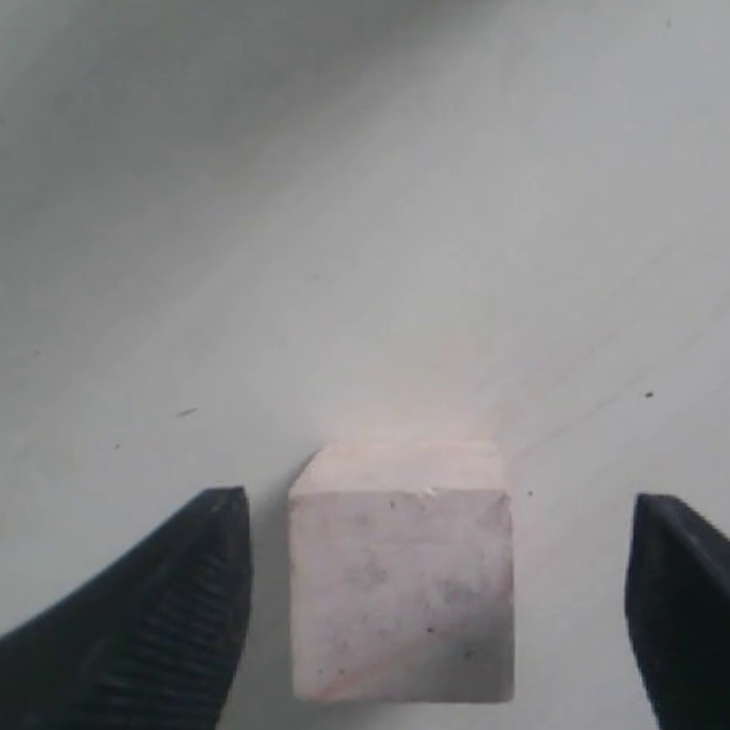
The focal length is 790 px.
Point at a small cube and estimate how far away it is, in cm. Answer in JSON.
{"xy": [401, 539], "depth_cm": 13.8}
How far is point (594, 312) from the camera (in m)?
0.172
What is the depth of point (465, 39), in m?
0.168
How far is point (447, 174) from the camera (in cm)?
17.0
